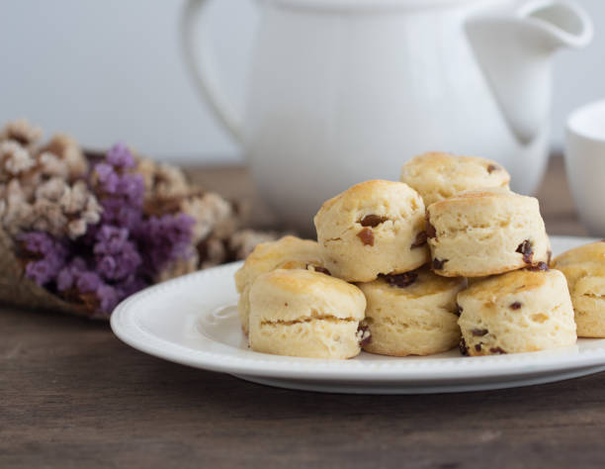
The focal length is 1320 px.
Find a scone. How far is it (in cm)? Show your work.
Pixel: (485, 234)
Edge pixels: (428, 236), (545, 230)
Size in pixels = sqrt((545 - 428)^2 + (236 - 230)^2) = 117 px
True size ≈ 5.0 cm
Distance = focal length * true size / size in pixels = 1320 * 5.0 / 117 = 56.4 cm
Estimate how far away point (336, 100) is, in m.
0.75
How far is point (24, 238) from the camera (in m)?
0.68
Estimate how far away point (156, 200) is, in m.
0.71
